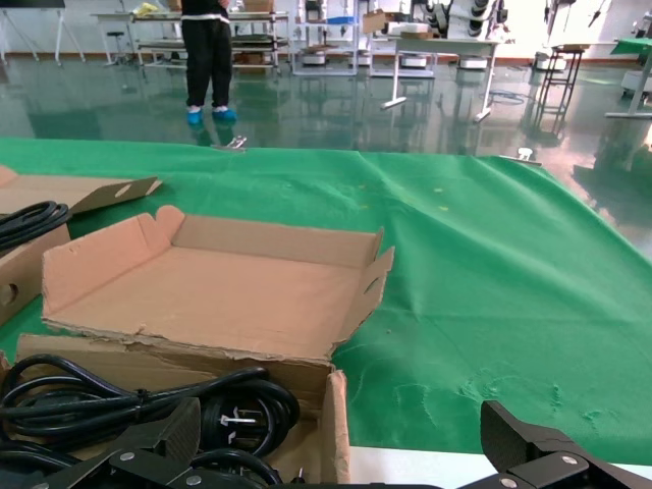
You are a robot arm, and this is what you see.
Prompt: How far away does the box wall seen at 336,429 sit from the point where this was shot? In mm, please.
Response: That's 217mm.

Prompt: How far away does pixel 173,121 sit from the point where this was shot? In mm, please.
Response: That's 3543mm.

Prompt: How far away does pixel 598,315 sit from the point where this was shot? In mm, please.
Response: That's 360mm.

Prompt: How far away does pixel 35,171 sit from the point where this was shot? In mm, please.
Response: That's 658mm.

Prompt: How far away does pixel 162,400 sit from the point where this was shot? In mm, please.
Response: That's 250mm.

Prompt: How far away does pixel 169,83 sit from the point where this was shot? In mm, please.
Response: That's 4707mm.

